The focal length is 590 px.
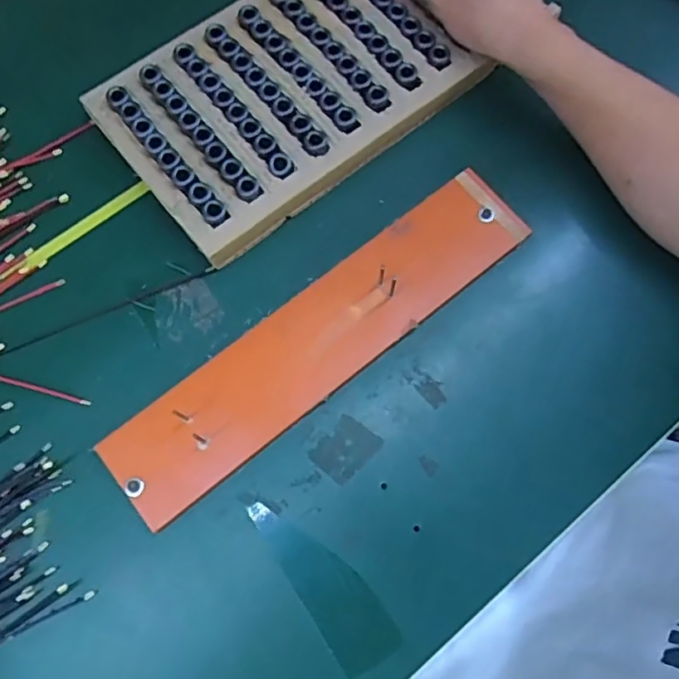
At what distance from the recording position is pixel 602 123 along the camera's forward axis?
1.418 feet

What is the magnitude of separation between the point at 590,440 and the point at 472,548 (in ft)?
0.38

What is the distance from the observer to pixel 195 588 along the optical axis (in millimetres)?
384

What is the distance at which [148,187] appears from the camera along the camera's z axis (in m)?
0.45

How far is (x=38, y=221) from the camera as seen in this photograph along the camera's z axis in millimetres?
457

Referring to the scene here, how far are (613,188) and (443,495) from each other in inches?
10.42

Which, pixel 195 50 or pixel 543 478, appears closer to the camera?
pixel 543 478

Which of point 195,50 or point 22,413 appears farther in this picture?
point 195,50

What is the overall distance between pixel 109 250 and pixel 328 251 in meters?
0.17

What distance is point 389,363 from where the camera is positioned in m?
0.43

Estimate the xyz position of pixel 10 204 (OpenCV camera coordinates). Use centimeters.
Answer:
(-25.6, -10.5, 46.2)

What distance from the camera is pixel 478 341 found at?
436 mm

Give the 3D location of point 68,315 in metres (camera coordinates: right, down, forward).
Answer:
(-0.200, -0.017, 0.439)

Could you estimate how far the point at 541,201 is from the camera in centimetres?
45.4

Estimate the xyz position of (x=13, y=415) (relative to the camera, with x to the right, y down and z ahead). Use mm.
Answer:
(-227, 53, 414)

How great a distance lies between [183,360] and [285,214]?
0.434ft

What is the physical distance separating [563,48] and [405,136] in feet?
0.42

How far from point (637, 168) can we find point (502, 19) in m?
0.14

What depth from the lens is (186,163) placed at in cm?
44.5

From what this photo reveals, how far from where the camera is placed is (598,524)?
15.13 inches

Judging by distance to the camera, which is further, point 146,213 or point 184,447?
point 146,213
